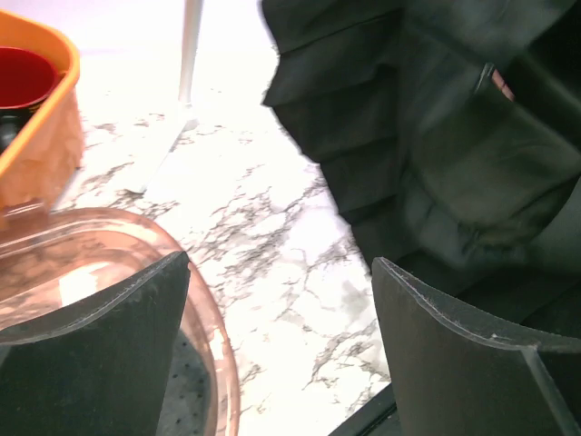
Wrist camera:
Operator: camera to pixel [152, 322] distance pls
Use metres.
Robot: Looks like 0.113 m.
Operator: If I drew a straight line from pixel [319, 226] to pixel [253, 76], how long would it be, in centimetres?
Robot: I get 36.7 cm.
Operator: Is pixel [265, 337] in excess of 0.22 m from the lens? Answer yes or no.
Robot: yes
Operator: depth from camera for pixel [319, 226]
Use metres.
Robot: Close to 0.597 m.
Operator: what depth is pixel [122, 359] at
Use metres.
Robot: It's 0.094 m away.
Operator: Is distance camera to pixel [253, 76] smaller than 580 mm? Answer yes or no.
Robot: no
